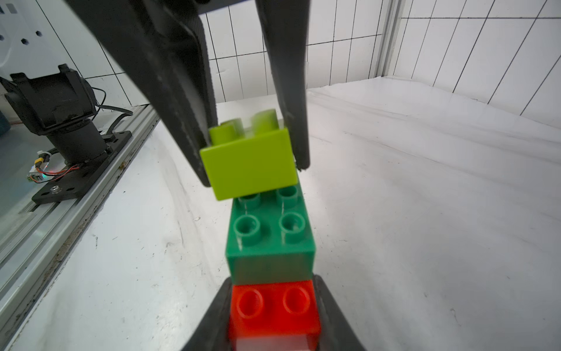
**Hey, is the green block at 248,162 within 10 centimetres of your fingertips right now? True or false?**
true

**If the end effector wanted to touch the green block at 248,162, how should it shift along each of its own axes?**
left: 1.0 centimetres, then up: 5.9 centimetres, then forward: 0.5 centimetres

